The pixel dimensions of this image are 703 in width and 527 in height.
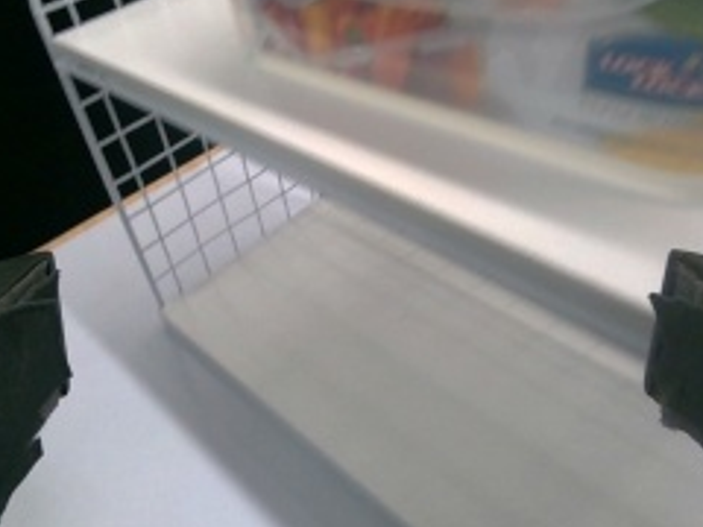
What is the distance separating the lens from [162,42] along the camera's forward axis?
0.908 feet

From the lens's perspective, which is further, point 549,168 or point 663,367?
point 549,168

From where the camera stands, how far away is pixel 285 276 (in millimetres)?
428

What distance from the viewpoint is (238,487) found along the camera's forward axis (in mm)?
334

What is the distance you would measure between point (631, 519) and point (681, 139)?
0.674 ft

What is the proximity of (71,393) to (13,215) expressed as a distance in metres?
0.956

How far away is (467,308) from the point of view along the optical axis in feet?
1.276

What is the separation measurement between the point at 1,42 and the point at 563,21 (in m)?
1.178

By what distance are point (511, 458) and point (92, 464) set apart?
22.6cm

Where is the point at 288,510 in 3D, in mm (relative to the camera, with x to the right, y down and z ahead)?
(-32, 124, 322)

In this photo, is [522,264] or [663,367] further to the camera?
[522,264]

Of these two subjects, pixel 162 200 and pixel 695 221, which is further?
pixel 162 200

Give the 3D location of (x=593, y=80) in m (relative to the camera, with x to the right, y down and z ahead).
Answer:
(0.055, -0.042, 0.149)

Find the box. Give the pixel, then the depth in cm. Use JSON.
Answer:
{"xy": [563, 10], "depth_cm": 14.0}

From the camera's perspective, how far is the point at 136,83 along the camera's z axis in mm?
254

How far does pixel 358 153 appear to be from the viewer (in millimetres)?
186

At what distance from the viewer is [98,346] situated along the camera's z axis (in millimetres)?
417

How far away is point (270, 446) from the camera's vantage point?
1.147ft
